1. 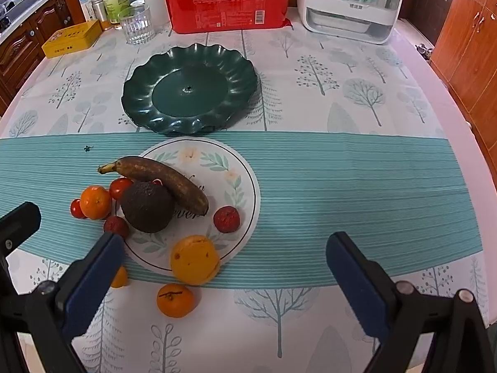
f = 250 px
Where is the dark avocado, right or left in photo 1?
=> Left.
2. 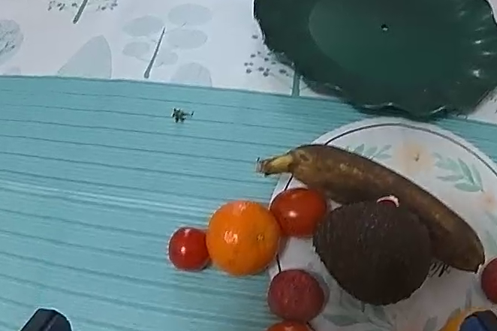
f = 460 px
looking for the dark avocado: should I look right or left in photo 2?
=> Right.
